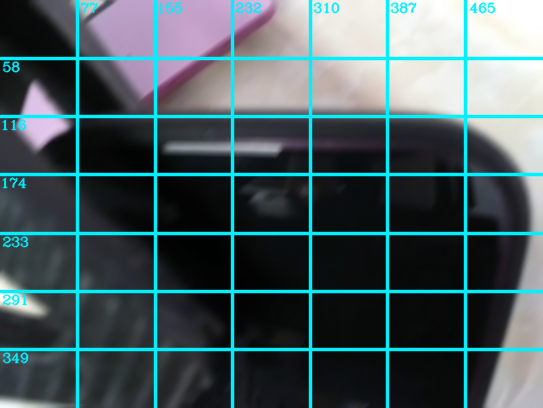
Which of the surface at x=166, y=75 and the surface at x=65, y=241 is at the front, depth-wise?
surface at x=65, y=241

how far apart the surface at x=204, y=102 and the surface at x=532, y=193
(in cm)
15.9

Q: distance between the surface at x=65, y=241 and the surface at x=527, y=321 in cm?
17.7

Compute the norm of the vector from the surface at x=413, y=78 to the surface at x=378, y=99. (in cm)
2.1

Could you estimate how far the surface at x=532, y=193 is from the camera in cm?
17.1

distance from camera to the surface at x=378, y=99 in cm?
19.6

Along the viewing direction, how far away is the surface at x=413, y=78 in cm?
19.7

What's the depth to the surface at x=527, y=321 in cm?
15.6

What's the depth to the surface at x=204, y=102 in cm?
20.9

